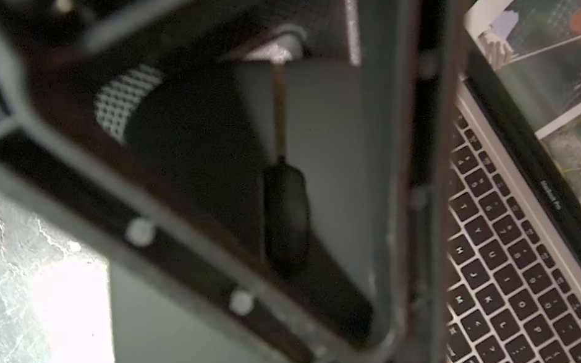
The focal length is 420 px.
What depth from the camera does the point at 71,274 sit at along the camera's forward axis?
1.002 feet

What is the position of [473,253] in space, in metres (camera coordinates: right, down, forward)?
(0.133, 0.050, 0.303)

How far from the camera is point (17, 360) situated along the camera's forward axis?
0.289 metres

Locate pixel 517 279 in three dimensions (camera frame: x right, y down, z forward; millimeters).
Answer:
(164, 67, 298)

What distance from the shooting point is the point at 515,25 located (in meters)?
0.303

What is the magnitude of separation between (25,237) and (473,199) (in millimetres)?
341

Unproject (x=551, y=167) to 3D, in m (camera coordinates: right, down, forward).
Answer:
(0.189, -0.008, 0.308)

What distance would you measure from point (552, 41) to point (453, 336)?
0.641 ft

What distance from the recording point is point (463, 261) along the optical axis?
30.2 centimetres

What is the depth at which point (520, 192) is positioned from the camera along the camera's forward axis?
12.40 inches

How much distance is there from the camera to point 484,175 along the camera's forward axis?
1.045 ft

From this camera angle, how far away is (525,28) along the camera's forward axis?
298 millimetres

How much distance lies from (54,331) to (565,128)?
0.387 meters

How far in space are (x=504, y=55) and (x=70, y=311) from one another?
36.3 cm

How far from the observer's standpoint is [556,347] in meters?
0.285

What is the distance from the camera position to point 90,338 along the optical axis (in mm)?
293

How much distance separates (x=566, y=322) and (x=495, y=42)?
0.194 meters
